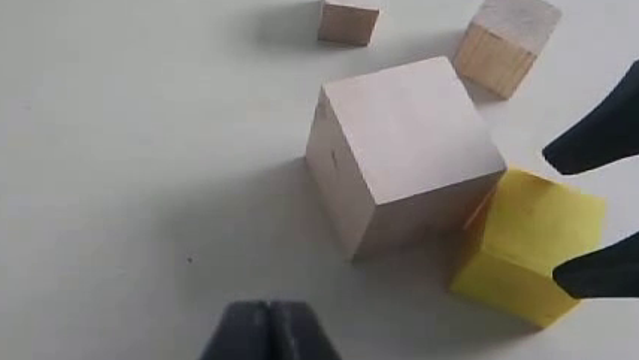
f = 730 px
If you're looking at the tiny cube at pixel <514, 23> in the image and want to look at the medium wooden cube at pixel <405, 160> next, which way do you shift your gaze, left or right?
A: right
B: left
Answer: B
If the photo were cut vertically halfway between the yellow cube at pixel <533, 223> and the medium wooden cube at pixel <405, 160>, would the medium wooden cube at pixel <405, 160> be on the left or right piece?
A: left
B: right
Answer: A
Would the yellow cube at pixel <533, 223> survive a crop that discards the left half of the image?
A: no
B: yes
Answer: B
